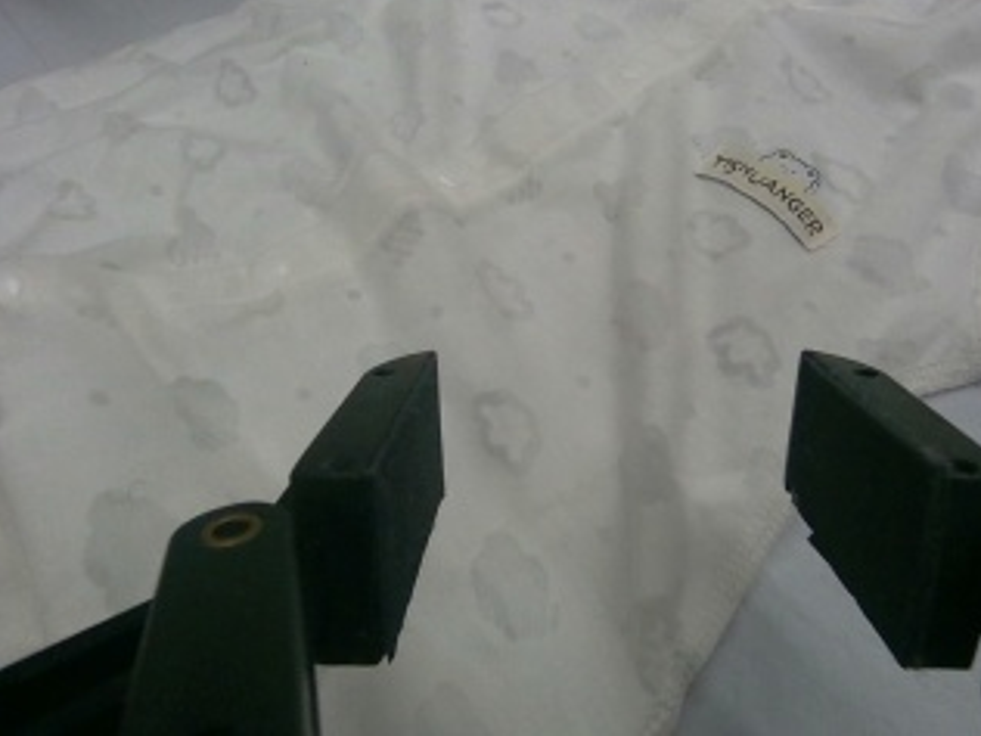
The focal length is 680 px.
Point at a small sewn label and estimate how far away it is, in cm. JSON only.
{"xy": [777, 181], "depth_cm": 18.3}
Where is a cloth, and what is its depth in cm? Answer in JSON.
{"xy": [355, 178], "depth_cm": 18.7}
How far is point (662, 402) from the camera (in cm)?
15.0
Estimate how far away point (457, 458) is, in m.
0.147
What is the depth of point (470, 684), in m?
0.123
